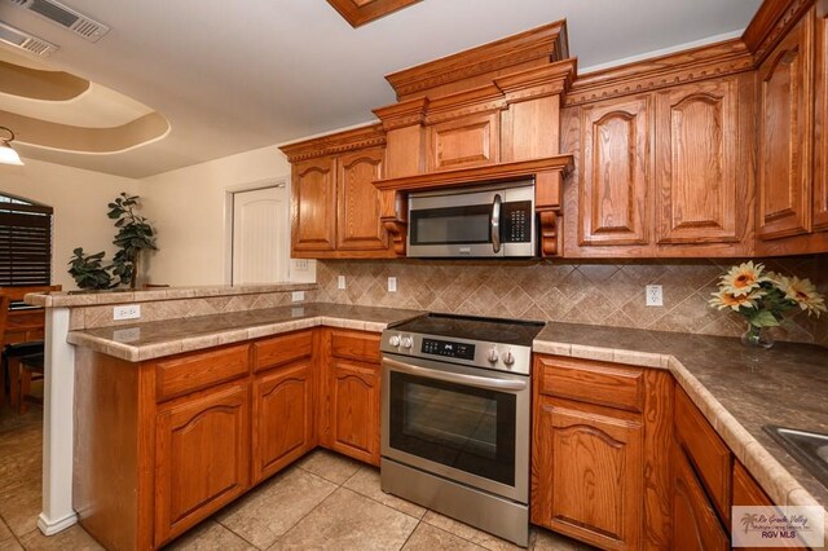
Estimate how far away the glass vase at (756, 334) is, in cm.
149.6
